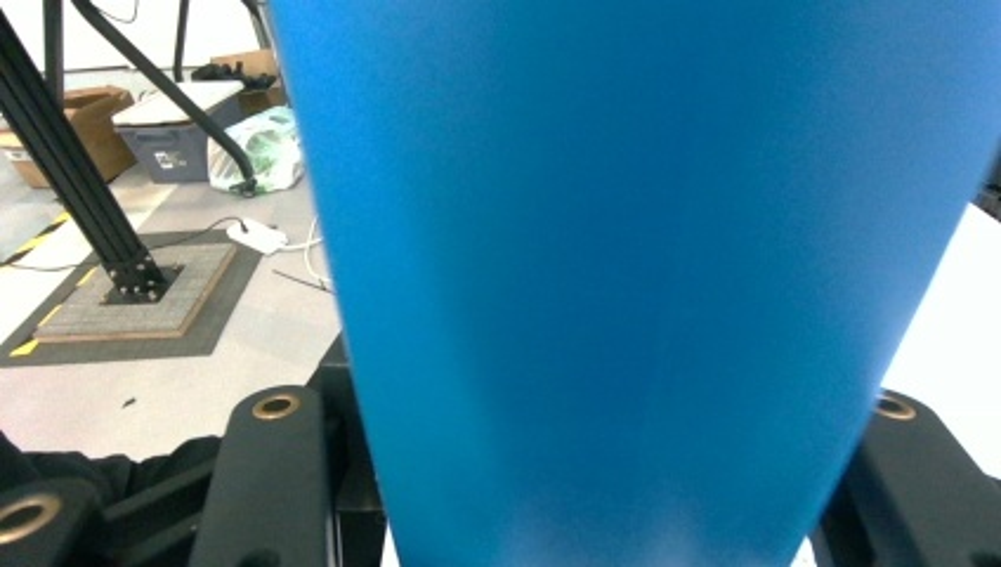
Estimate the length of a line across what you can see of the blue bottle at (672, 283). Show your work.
Physical size ≈ 5.6 cm
Endpoints: (336, 283), (928, 283)
Size in pixels = 928 - 336 = 592 px
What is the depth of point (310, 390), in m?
0.079
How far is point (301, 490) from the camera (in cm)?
6.1
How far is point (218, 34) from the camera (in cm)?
292.4
